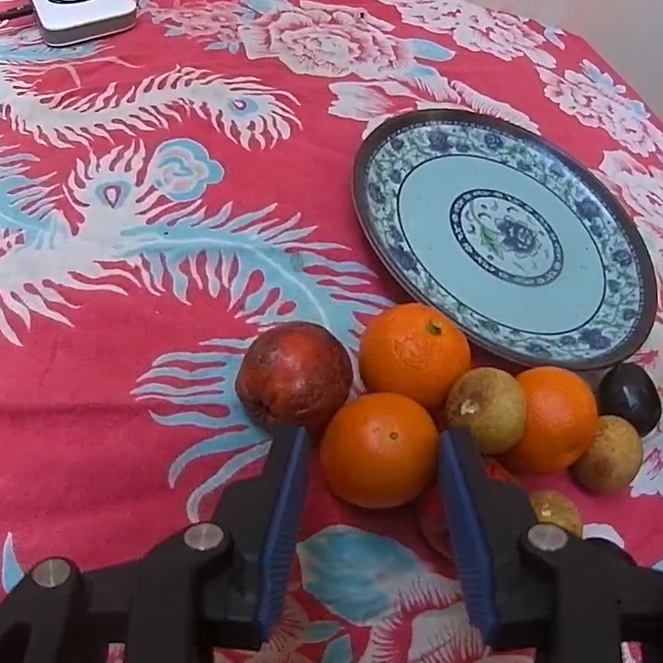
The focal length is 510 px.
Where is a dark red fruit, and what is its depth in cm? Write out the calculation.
Location: (293, 372)
Endpoints: (243, 358), (350, 392)
Size in pixels = sqrt((350 - 243)^2 + (392 - 358)^2) = 112 px
Real size ≈ 3.0 cm
Distance from the camera = focal length * real size / size in pixels = 510 * 3.0 / 112 = 13.7 cm
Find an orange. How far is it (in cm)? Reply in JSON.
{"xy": [379, 448], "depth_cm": 12.1}
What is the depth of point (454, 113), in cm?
24.6
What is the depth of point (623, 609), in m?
0.064
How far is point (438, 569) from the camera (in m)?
0.134
